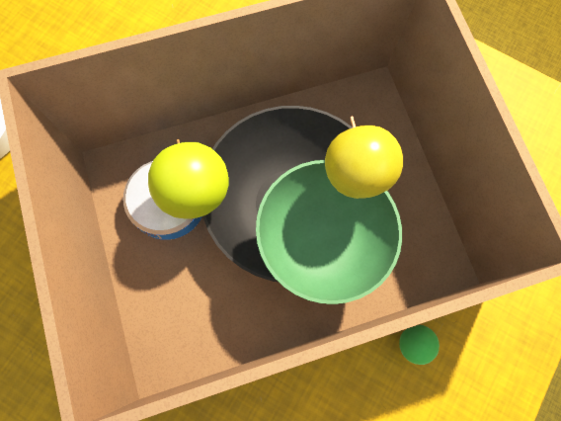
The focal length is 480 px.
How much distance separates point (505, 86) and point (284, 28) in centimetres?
31.1

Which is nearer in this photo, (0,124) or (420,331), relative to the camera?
(420,331)

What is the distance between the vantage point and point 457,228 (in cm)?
54.5

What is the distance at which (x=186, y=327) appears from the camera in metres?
0.515

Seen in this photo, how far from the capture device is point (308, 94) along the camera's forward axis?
1.931 ft

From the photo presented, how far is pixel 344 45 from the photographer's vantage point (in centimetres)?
52.3

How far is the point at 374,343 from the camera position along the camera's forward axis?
1.698 ft

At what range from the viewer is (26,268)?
1.741ft

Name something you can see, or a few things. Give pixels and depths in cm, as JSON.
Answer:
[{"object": "ball", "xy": [419, 344], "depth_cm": 48.0}, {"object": "bowl", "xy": [326, 236], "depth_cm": 48.5}]

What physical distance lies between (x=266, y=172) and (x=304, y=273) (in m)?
0.141

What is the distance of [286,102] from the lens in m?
0.585

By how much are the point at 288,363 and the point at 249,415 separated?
18.3 cm

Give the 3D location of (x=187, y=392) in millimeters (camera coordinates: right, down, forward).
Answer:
(-66, 129, 342)

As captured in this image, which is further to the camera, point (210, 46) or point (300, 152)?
point (300, 152)

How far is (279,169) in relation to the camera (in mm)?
558

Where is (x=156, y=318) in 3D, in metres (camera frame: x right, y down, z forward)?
(-0.132, 0.115, 0.517)

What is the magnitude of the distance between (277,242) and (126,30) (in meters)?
0.351
